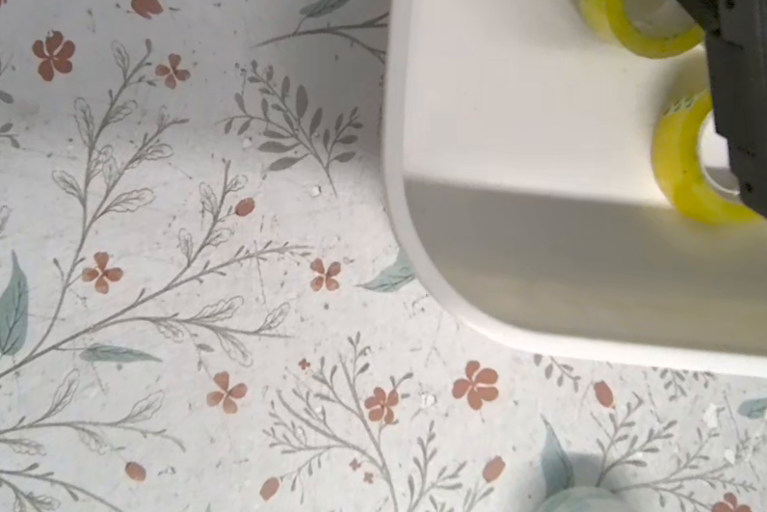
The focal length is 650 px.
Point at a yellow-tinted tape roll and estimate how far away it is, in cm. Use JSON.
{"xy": [691, 195], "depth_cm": 23.5}
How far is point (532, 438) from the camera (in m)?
0.245
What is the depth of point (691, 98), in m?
0.237
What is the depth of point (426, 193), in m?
0.246
